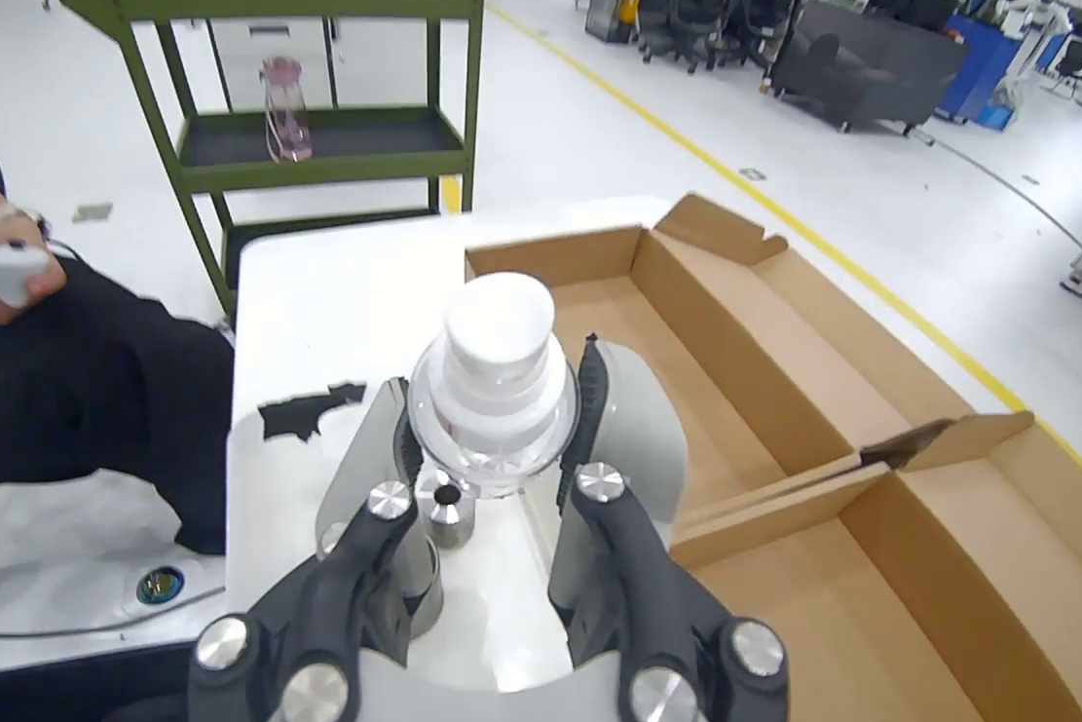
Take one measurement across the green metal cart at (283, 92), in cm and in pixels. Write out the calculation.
Real size ~ 68.4 cm
Opposite edges: (157, 147), (482, 6)
Apparent size = sqrt((482 - 157)**2 + (147 - 6)**2) = 354 px
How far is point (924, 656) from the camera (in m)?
0.30
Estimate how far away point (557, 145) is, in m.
2.21
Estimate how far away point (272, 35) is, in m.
1.56
